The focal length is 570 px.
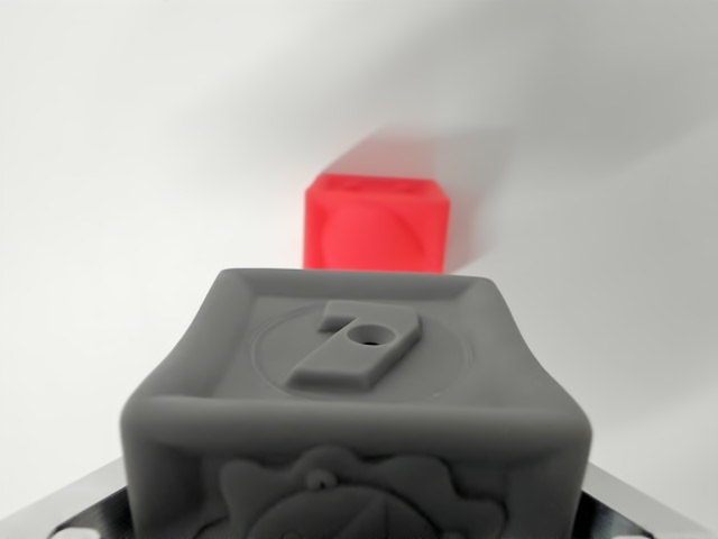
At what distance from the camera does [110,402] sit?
29.2cm

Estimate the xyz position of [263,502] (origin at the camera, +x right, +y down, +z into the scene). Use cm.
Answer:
(-1.3, 2.9, 7.3)

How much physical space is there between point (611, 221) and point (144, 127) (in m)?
0.215

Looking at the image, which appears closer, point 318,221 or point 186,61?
point 318,221

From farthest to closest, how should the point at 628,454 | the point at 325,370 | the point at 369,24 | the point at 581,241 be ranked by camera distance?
the point at 628,454
the point at 581,241
the point at 369,24
the point at 325,370

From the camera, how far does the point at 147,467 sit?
72 millimetres

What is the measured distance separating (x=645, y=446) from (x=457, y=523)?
0.265 metres

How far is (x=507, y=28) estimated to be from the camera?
23.8cm

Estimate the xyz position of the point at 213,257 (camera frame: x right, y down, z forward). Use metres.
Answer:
(-0.073, -0.006, 0.269)

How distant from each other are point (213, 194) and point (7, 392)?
0.498 ft

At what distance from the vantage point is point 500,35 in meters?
0.239

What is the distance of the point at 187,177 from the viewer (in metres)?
0.258

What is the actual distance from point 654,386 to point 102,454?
286 millimetres

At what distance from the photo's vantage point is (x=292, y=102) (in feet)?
0.813

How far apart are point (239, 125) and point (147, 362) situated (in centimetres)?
12.7

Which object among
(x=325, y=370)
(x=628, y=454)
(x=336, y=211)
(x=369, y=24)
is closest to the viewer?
(x=325, y=370)

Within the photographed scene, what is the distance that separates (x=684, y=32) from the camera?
23.8 centimetres

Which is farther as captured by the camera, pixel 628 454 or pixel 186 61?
pixel 628 454

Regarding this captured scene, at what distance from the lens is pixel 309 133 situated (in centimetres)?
25.2

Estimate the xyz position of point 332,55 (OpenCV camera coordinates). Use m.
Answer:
(-0.015, -0.092, 0.242)

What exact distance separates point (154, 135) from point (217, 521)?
0.701 feet

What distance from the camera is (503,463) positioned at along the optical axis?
0.235 ft
